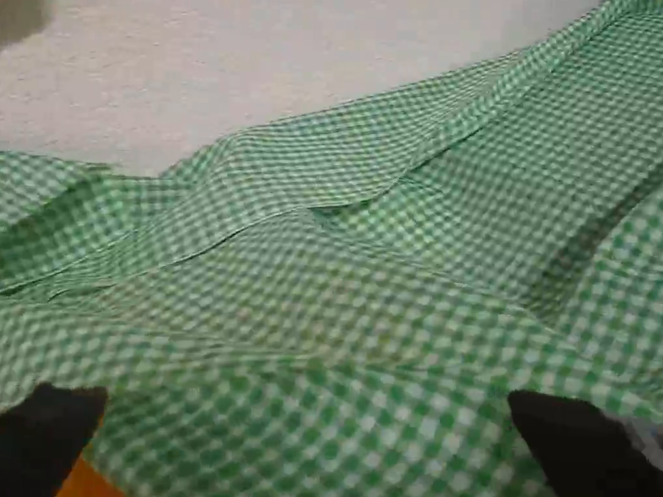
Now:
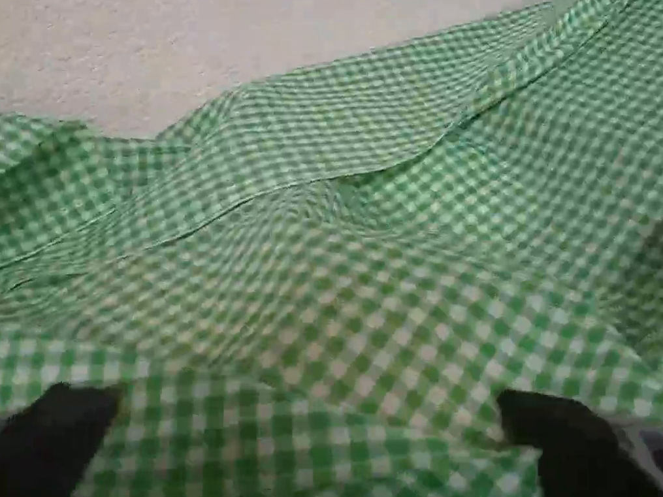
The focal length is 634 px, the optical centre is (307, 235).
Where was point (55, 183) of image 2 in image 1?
[82, 211]
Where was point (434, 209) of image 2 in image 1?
[390, 237]
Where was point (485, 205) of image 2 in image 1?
[430, 234]
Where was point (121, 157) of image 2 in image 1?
[134, 191]
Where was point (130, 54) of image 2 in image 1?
[143, 105]
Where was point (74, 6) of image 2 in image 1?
[100, 66]
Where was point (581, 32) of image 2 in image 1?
[514, 91]
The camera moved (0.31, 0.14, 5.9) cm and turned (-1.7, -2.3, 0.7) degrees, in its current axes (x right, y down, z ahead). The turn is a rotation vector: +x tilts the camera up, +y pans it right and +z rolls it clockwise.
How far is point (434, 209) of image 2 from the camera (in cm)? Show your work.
In image 1: (390, 237)
Lens distortion: small
Without the rotation = (390, 237) rotated by (1.7, 2.3, -0.7) degrees = (416, 217)
Parallax in x = 416 - 434 = -18 px
Pixels from centre = 416 - 307 = 109 px
Depth = (focal length * move right - pixels from centre * move ahead) / parallax = (634 * 0.31 - 109 * 5.9) / (-18) = (196.54 - 643.1) / (-18) = -446.56 / (-18) = 24.8 cm
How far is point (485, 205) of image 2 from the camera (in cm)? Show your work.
In image 1: (430, 234)
Lens distortion: small
Without the rotation = (430, 234) rotated by (1.7, 2.3, -0.7) degrees = (457, 213)
Parallax in x = 457 - 485 = -28 px
Pixels from centre = 457 - 307 = 150 px
Depth = (focal length * move right - pixels from centre * move ahead) / parallax = (634 * 0.31 - 150 * 5.9) / (-28) = (196.54 - 885) / (-28) = -688.46 / (-28) = 24.6 cm
